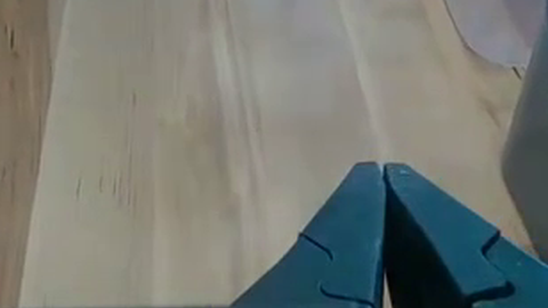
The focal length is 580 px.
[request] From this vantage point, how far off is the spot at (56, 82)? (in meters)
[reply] Its depth is about 0.261m.
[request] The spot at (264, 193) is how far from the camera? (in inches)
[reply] Roughly 9.0in from the viewpoint.
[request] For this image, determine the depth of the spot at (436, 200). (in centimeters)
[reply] It's 8.6cm away.
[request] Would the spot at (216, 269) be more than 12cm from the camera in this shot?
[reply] yes
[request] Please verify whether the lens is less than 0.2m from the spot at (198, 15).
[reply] no
